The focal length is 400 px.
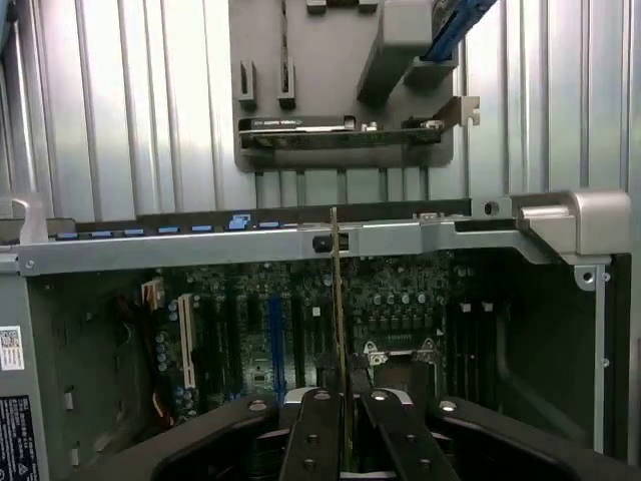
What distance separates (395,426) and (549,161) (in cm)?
37.9

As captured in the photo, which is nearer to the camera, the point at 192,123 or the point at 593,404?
the point at 593,404

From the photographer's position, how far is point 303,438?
84mm

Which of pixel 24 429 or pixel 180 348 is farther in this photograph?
pixel 180 348

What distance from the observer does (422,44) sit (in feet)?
0.76

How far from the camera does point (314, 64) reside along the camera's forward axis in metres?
0.36

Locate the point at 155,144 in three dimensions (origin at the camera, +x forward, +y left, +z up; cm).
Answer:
(37.7, 15.7, 9.7)

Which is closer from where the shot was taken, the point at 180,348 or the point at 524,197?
the point at 524,197

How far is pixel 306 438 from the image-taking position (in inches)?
3.32

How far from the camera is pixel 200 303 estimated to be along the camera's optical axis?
36.8cm

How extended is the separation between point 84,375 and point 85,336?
0.03 metres

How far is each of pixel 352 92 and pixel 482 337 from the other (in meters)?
0.26

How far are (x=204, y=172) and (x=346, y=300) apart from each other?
182 millimetres

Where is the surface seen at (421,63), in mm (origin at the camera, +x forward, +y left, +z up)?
(330, -86, 153)

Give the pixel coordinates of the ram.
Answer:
(337, 300)

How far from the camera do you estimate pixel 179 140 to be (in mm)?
377

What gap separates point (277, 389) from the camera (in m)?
0.37

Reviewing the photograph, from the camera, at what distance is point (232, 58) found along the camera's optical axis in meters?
0.37
